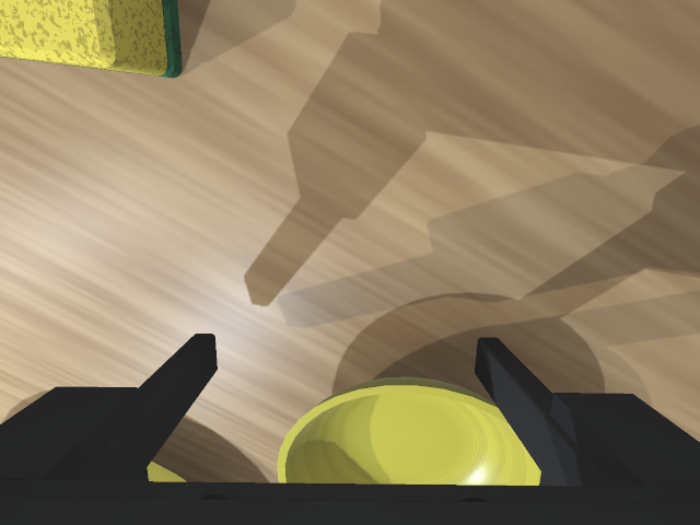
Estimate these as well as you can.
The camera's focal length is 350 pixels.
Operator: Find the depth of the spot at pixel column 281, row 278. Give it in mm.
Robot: Roughly 124 millimetres.
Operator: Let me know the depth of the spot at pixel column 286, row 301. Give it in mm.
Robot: About 128 millimetres from the camera.
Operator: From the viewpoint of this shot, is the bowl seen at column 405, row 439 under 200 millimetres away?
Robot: Yes.
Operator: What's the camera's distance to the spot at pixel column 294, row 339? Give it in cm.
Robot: Its depth is about 13.4 centimetres.
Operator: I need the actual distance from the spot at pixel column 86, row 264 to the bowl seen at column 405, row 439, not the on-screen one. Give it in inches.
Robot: Just about 5.6 inches.
